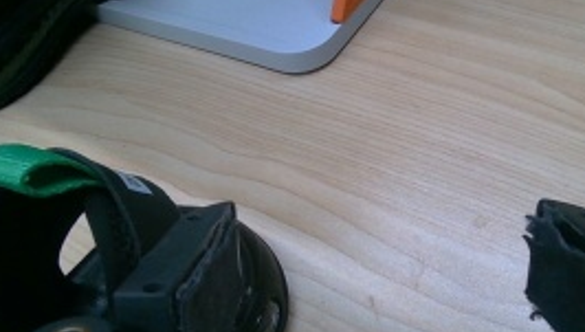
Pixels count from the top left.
Of the surface at (438, 249) and the surface at (328, 64), the one in front from the camera's view is the surface at (438, 249).
Depth comparison of the surface at (515, 75) and the surface at (276, 328): the farther is the surface at (515, 75).
As far as I can tell, the surface at (273, 203) is 204 millimetres from the camera.
The camera is separated from the surface at (412, 23) by 261 millimetres.
The Euclidean distance from the surface at (438, 249) to the surface at (273, 203) measures 71 millimetres.
The distance from the camera to the surface at (394, 317) comes out to 162 millimetres.
